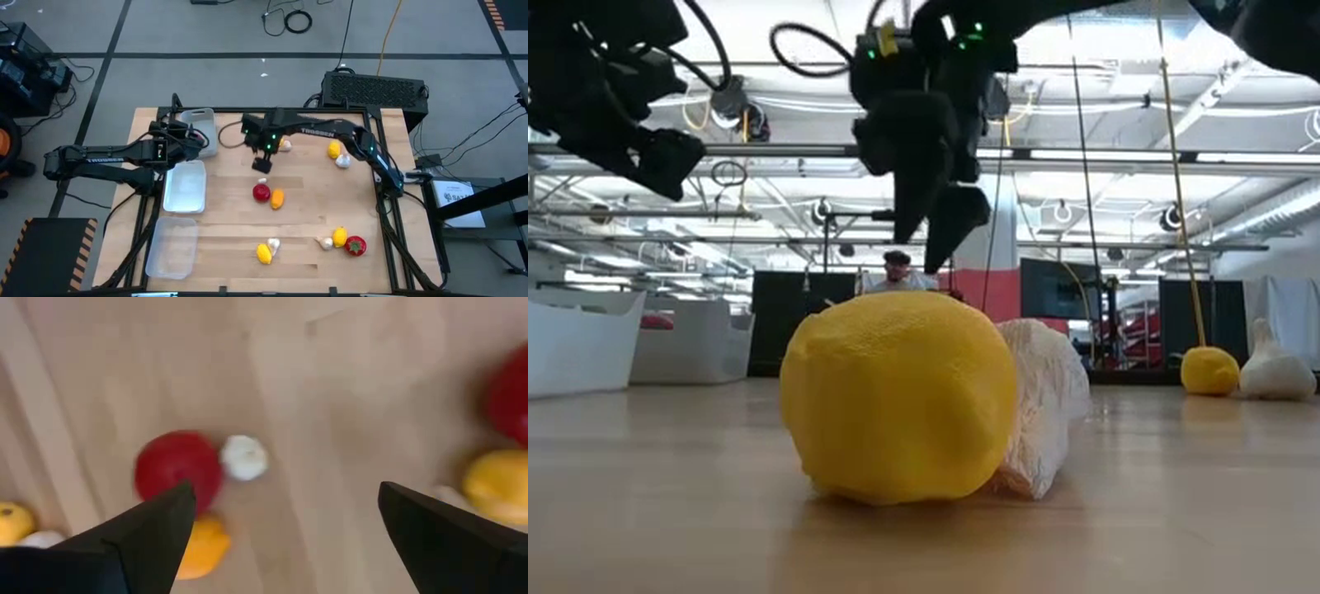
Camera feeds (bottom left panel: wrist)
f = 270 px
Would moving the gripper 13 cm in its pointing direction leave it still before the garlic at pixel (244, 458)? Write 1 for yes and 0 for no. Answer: 0
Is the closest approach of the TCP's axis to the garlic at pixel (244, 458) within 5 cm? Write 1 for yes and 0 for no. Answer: 1
